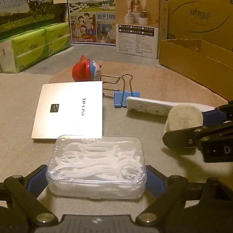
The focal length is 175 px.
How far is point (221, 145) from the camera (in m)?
0.098
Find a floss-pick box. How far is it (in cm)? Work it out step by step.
Pixel: (96, 164)
Edges: (47, 166), (146, 169)
Span in the image = sqrt((146 - 47)**2 + (169 - 166)**2) = 99 px
True span ~ 8.0 cm
Depth = focal length * true span / span in the image = 175 * 8.0 / 99 = 14.1 cm
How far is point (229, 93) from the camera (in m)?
0.265
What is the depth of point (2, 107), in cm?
28.3
